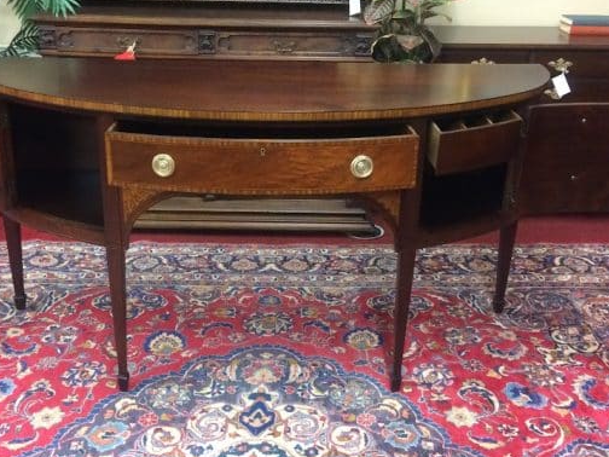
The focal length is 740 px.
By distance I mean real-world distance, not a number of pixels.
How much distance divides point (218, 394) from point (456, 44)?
1924 mm

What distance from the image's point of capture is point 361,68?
243 cm

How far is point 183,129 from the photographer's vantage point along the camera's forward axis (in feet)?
6.96

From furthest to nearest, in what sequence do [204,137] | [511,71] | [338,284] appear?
[338,284] > [511,71] > [204,137]

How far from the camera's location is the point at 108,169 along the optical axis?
193 centimetres

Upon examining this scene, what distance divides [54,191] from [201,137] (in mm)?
612

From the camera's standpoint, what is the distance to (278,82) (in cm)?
217

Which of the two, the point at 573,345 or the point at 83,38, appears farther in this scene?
the point at 83,38

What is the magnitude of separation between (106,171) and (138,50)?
139 centimetres

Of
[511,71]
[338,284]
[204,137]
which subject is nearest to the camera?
[204,137]

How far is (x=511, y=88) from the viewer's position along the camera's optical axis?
2.14 m

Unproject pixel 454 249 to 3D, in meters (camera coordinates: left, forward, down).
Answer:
(-0.65, 3.25, 0.09)

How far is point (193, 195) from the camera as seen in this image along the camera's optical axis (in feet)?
6.63

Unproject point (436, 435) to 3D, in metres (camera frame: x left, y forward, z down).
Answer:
(-0.37, 2.11, 0.58)

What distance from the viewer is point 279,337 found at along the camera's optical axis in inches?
101

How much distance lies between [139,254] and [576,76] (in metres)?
2.11

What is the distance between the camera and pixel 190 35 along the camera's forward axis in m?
3.16

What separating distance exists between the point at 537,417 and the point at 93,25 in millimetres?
2321

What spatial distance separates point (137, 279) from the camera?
291 cm

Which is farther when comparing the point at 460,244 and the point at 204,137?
the point at 460,244

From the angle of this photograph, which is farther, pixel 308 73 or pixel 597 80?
pixel 597 80

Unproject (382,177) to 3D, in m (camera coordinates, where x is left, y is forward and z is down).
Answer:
(-0.20, 1.95, -0.13)

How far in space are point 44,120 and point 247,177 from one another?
2.82 ft
